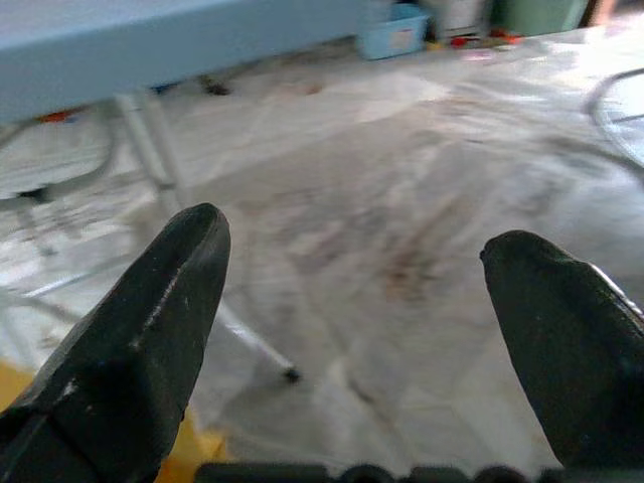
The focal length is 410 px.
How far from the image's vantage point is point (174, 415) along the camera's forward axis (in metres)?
0.070

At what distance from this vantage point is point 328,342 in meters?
0.896

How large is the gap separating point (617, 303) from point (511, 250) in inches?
1.03

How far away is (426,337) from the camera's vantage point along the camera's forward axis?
0.886 m

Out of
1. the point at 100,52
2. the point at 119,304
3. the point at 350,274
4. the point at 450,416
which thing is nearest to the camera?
the point at 119,304

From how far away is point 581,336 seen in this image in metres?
0.067

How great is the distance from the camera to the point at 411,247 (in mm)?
1072

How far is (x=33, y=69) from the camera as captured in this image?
0.833 feet

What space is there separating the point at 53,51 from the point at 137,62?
0.047 meters

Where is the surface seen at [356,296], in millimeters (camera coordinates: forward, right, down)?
(971, 81, 140)

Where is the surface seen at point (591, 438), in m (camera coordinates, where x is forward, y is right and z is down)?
(0.066, 0.043, 0.032)

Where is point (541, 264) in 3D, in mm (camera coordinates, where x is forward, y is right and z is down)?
(80, 43, 5)

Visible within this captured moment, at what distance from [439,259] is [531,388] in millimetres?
988

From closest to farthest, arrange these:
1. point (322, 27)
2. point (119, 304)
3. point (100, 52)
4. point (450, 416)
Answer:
point (119, 304) → point (100, 52) → point (322, 27) → point (450, 416)

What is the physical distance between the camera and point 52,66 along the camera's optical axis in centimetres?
25.7

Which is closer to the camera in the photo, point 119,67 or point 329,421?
point 119,67

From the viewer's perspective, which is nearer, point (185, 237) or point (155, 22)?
point (185, 237)

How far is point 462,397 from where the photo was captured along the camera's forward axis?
0.806 metres

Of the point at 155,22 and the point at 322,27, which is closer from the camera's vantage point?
the point at 155,22

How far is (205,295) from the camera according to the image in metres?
0.083

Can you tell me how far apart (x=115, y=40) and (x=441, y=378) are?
798 mm

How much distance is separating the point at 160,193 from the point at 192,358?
76.0 centimetres

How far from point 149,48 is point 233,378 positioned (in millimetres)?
735
